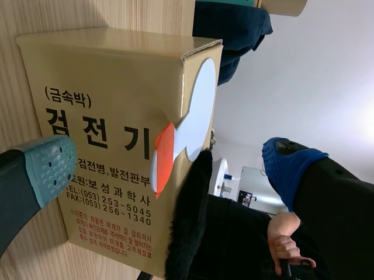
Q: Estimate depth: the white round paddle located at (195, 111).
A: About 14 cm.
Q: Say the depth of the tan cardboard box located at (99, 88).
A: Looks like 12 cm.
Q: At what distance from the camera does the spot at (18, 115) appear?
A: The spot at (18, 115) sits about 14 cm away.
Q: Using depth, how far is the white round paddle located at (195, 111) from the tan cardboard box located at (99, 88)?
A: approx 6 cm
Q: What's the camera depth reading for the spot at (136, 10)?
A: About 24 cm.
